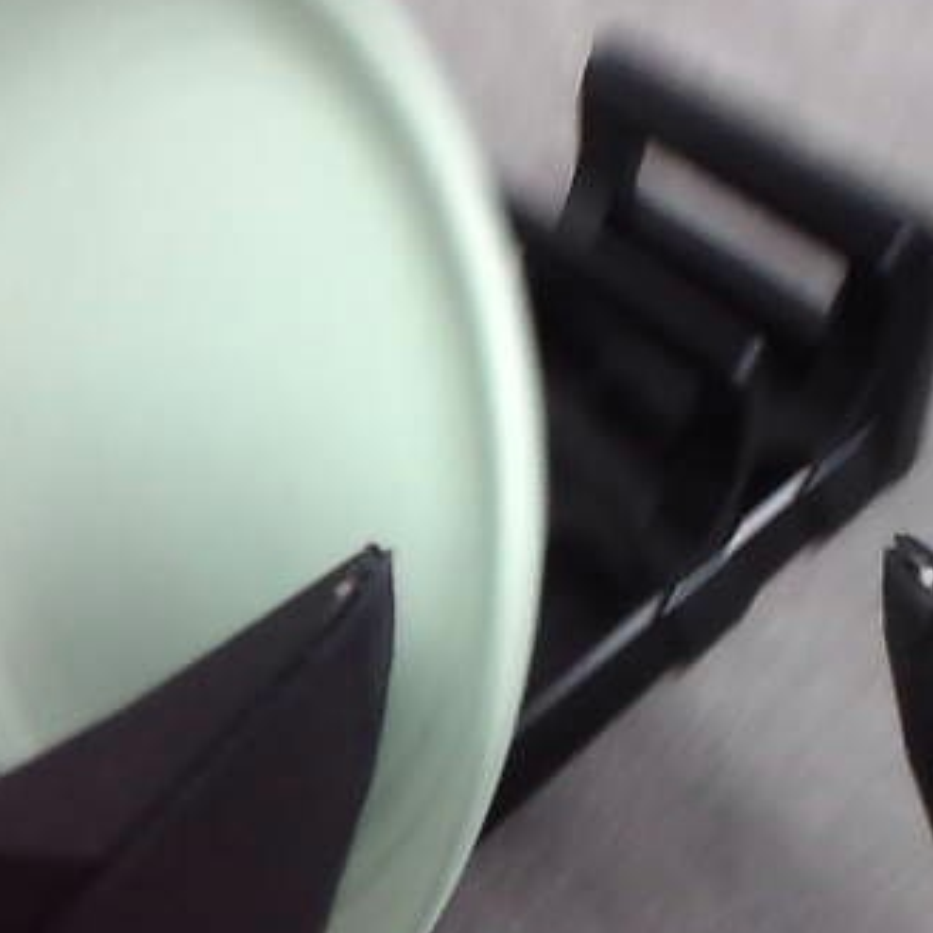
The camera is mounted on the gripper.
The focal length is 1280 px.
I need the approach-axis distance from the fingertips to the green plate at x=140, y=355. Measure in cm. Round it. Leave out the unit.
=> 10
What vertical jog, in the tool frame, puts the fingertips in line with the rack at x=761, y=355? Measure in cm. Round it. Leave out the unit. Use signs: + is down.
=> +3
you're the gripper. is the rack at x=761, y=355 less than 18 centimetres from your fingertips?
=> Yes
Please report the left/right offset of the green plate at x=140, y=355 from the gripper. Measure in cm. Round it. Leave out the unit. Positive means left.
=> +9
